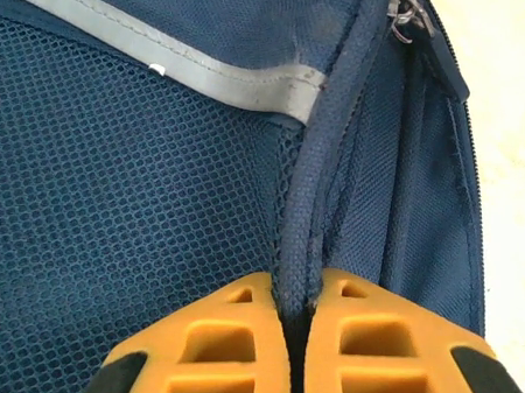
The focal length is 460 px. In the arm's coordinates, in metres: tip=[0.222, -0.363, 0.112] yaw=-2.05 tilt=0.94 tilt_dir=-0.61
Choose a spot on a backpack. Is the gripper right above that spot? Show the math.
Backpack: at (193, 83)
Where the gripper would land: (300, 300)
Offset right in the image ≈ -0.029 m
Offset up in the image ≈ 0.065 m
Image right, in the arm's axes = (cos(yaw), sin(yaw)) = (cos(-2.05), sin(-2.05)) = (-0.461, -0.887)
Image up, in the arm's axes = (-sin(yaw), cos(yaw)) = (0.887, -0.461)
Move = offset right × image right + offset up × image up = -0.029 × (-0.461, -0.887) + 0.065 × (0.887, -0.461) = (0.071, -0.004) m
Goal = tip + move = (0.222, -0.363) + (0.071, -0.004) = (0.293, -0.367) m
Length of the move = √(0.071² + (-0.004)²) = 0.071 m
Lined up (within 0.02 m)? 0.071 ≥ 0.02, so no
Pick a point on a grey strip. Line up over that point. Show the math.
Grey strip: at (246, 84)
Where the gripper would land: (300, 300)
Offset right in the image ≈ -0.013 m
Offset up in the image ≈ 0.061 m
Image right, in the arm's axes = (cos(yaw), sin(yaw)) = (cos(-2.05), sin(-2.05)) = (-0.461, -0.887)
Image up, in the arm's axes = (-sin(yaw), cos(yaw)) = (0.887, -0.461)
Move = offset right × image right + offset up × image up = -0.013 × (-0.461, -0.887) + 0.061 × (0.887, -0.461) = (0.060, -0.017) m
Goal = tip + move = (0.222, -0.363) + (0.060, -0.017) = (0.282, -0.380) m
Length of the move = √(0.060² + (-0.017)²) = 0.062 m
Lined up already (within 0.02 m)? 0.062 ≥ 0.02, so no
